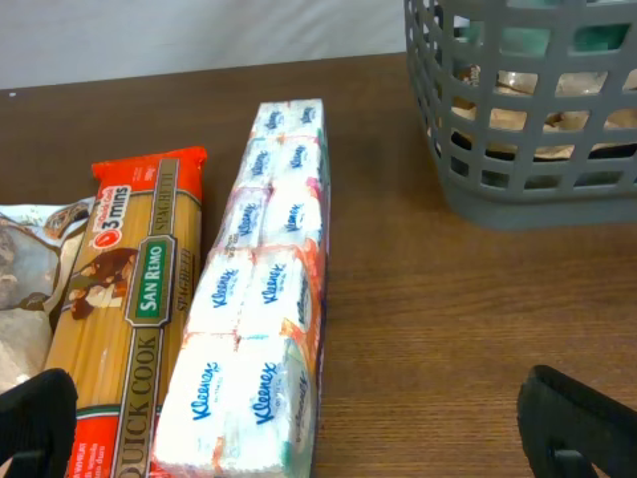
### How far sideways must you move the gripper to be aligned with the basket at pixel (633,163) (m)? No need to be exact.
Right 0.20 m

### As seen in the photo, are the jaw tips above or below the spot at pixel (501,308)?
Below

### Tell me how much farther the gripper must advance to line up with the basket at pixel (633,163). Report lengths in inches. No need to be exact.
Roughly 7 in

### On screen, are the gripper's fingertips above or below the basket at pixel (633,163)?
Below

